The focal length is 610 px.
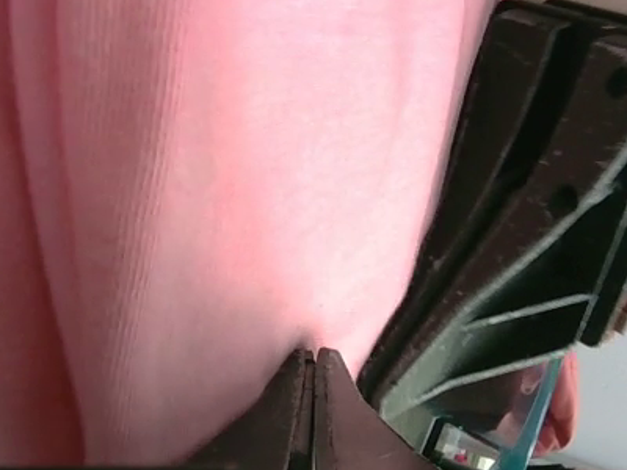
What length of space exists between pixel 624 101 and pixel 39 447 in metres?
0.162

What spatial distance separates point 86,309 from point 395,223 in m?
0.095

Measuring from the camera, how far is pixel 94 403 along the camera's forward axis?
108 mm

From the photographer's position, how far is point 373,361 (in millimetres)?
184

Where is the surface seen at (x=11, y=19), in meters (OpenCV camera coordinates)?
(-0.044, -0.031, 0.091)

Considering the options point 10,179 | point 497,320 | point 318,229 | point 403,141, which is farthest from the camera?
point 497,320

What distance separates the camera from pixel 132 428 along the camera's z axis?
110 mm

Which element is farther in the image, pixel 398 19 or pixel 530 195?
pixel 530 195

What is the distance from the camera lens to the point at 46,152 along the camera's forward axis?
0.318ft

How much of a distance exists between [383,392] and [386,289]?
0.031 metres

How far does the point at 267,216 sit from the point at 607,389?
763 mm

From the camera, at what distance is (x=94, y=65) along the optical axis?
93mm

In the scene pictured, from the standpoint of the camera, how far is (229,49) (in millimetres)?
111

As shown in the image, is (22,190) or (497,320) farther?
(497,320)

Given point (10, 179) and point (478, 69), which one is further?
point (478, 69)

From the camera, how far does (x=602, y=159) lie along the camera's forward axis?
16.8cm

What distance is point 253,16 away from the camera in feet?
0.377

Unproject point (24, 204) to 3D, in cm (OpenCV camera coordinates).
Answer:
(-4.7, -0.5, 10.0)

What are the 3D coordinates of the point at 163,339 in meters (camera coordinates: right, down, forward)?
(-0.027, 0.019, 0.111)

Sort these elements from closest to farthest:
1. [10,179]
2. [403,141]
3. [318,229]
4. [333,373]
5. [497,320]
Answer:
[10,179] → [333,373] → [318,229] → [403,141] → [497,320]

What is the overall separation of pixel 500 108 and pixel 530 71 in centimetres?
1.3

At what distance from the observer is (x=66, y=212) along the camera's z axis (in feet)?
0.329
